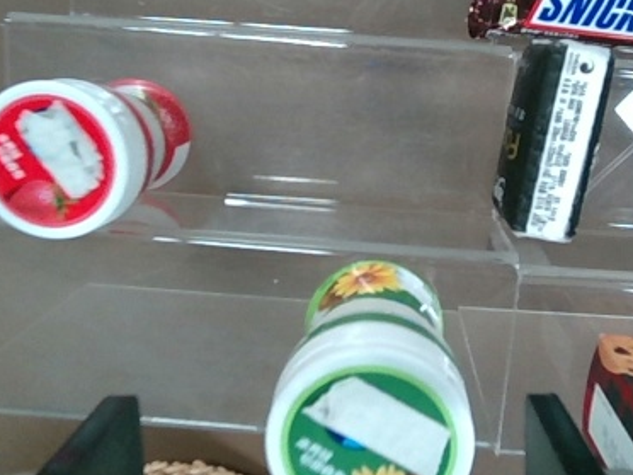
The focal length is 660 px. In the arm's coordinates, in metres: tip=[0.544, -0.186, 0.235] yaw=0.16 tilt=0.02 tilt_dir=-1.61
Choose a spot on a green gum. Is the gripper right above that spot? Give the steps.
Green gum: pixel (371, 423)
Where the gripper would land: (339, 380)
Offset right in the image ≈ 0.008 m
Offset up in the image ≈ -0.011 m
Image right, in the arm's axes = (cos(yaw), sin(yaw)) = (cos(0.16), sin(0.16)) = (0.987, 0.159)
Image up, in the arm's axes = (-sin(yaw), cos(yaw)) = (-0.159, 0.987)
Move = offset right · image right + offset up · image up = 0.008 · (0.987, 0.159) + (-0.011) · (-0.159, 0.987) = (0.010, -0.010) m
Goal = tip + move = (0.544, -0.186) + (0.010, -0.010) = (0.554, -0.196) m
Length of the move = √(0.010² + (-0.010)²) = 0.014 m
Lined up (within 0.02 m)? 0.014 < 0.02, so yes
